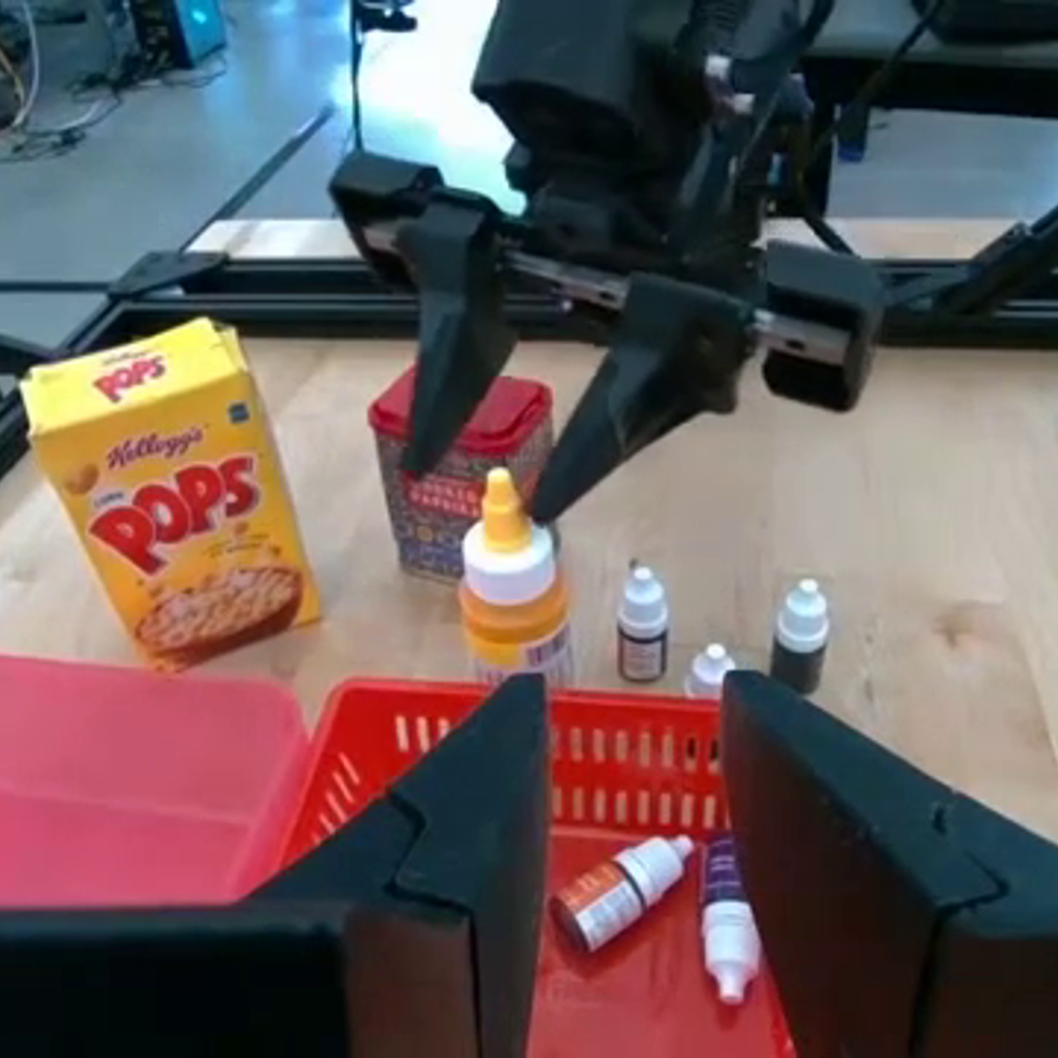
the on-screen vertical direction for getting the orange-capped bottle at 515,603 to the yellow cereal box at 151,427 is up
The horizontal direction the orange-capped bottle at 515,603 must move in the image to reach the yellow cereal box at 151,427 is left.
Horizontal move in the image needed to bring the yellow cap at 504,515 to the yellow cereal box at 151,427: left.
